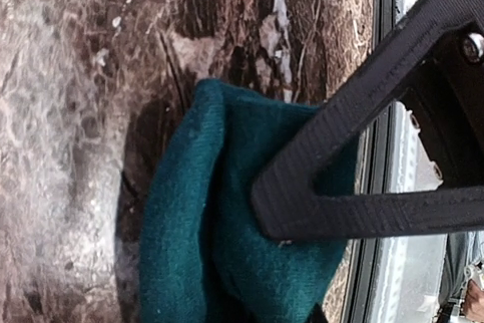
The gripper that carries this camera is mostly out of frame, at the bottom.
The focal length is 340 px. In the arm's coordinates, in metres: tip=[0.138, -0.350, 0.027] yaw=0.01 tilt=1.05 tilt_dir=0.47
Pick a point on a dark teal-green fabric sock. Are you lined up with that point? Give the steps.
Dark teal-green fabric sock: at (210, 270)
Spot straight below the gripper: (244, 303)
Error right in the picture ≈ -0.018 m
Error up in the picture ≈ 0.019 m
Picture right, in the arm's axes = (cos(yaw), sin(yaw)) = (cos(0.01), sin(0.01)) = (1.000, 0.010)
Picture up, in the arm's axes = (-sin(yaw), cos(yaw)) = (-0.010, 1.000)
Move = error right × picture right + error up × picture up = -0.018 × (1.000, 0.010) + 0.019 × (-0.010, 1.000) = (-0.018, 0.019) m
Target = tip + move = (0.138, -0.350) + (-0.018, 0.019) = (0.120, -0.331) m
Length of the move = √((-0.018)² + 0.019²) = 0.026 m
Lined up (within 0.02 m)? 0.026 ≥ 0.02, so no
